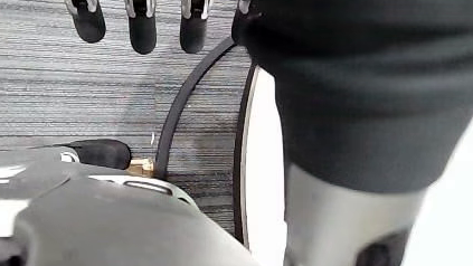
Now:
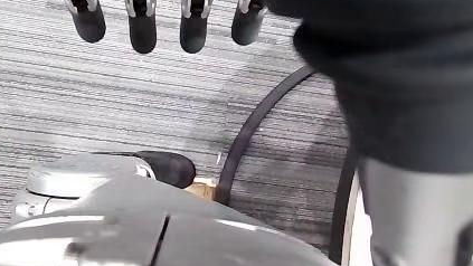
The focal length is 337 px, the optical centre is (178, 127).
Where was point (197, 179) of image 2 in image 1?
[134, 161]
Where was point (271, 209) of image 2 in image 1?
[207, 180]
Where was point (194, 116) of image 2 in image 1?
[123, 101]
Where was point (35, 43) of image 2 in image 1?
out of view
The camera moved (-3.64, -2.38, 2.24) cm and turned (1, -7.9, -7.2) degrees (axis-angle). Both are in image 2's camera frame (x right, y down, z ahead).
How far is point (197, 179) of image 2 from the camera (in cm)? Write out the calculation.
In image 1: (134, 161)
Lens distortion: small
Corrected for the turn = (134, 161) rotated by (-1, 7.9, 7.2) degrees = (176, 164)
Disparity in x = 176 - 197 = -21 px
Pixels from centre = 176 - 178 = -2 px
Depth = (focal length * move right - pixels from centre * move ahead) / disparity = (337 * (-3.64) - (-2) * 2.24) / (-21) = (-1226.68 - (-4.48)) / (-21) = -1222.2 / (-21) = 58.2 cm
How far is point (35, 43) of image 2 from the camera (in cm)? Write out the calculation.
In image 1: out of view, so can't triangulate
Depth ~ 60.2 cm
